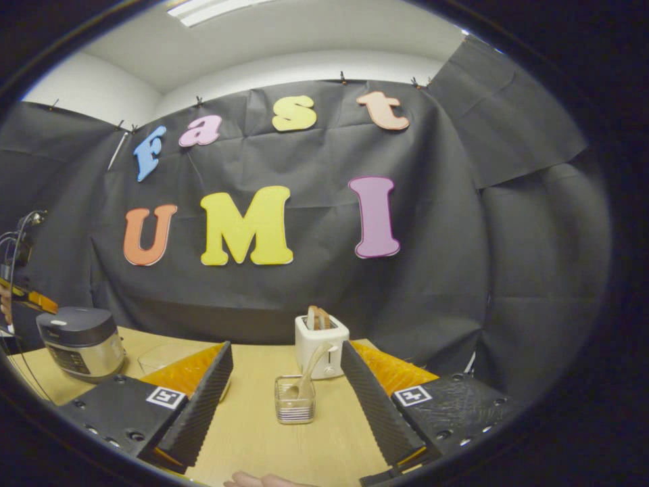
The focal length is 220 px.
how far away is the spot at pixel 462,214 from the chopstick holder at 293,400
81.7cm
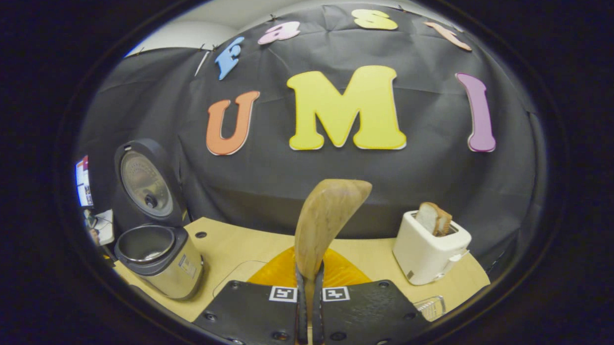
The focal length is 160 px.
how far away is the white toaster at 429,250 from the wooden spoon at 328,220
29.3cm
